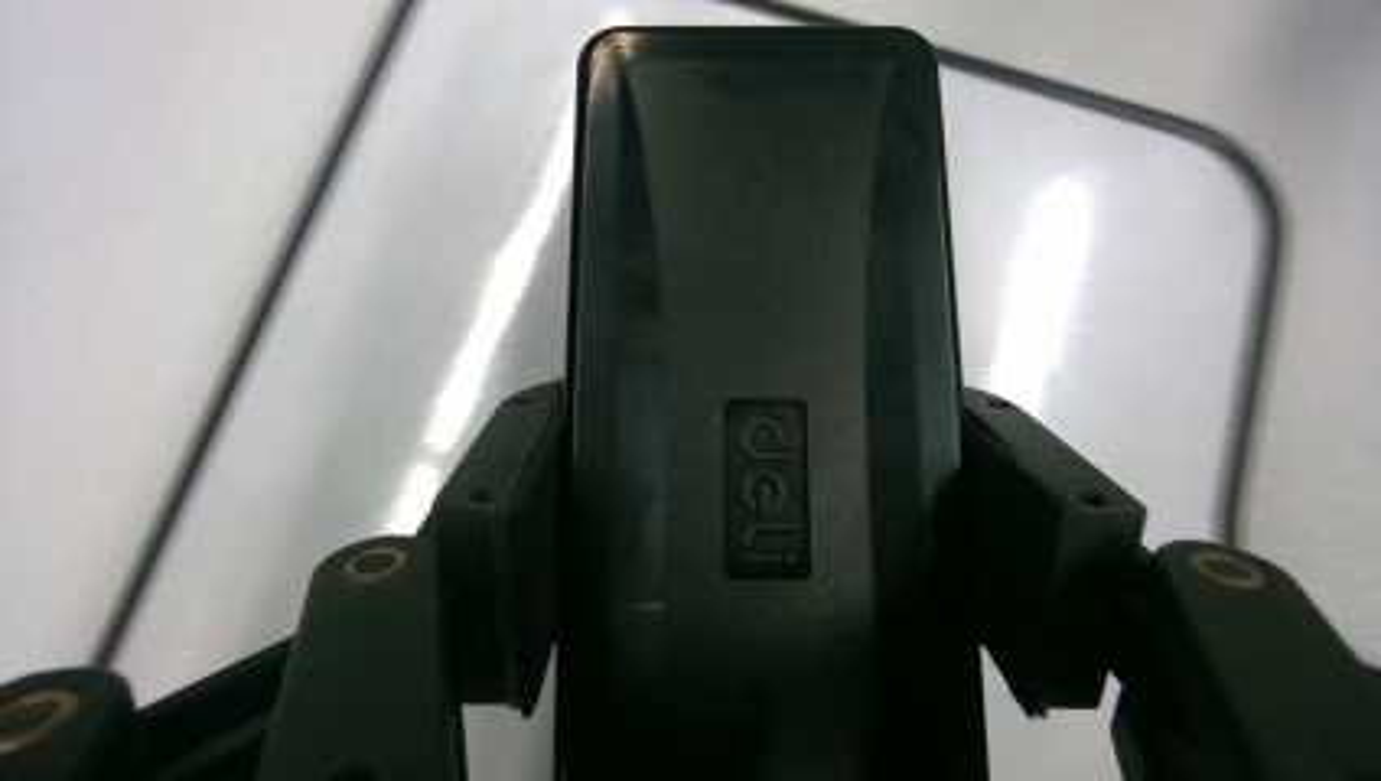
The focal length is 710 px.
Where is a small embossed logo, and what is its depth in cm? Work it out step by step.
Position in the image: (763, 424)
Opposite edges: (764, 400), (769, 576)
Apparent size = sqrt((769 - 764)^2 + (576 - 400)^2) = 176 px
Physical size: about 1.9 cm
Depth = focal length * physical size / apparent size = 710 * 1.9 / 176 = 7.7 cm
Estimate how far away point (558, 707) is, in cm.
7.4
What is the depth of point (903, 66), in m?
0.085
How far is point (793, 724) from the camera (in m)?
0.072
